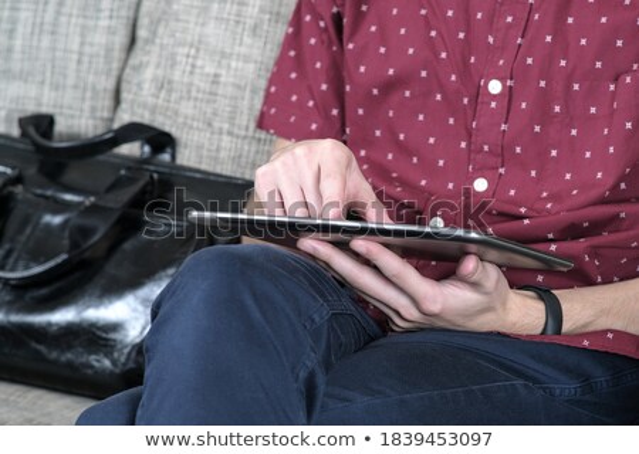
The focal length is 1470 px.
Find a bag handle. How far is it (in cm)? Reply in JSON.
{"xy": [95, 144], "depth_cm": 136.2}
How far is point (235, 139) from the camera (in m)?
1.405
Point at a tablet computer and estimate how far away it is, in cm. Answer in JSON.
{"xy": [384, 234], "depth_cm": 90.4}
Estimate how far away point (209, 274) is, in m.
0.904
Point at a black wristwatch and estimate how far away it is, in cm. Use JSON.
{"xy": [550, 308], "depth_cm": 103.9}
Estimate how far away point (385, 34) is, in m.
1.144
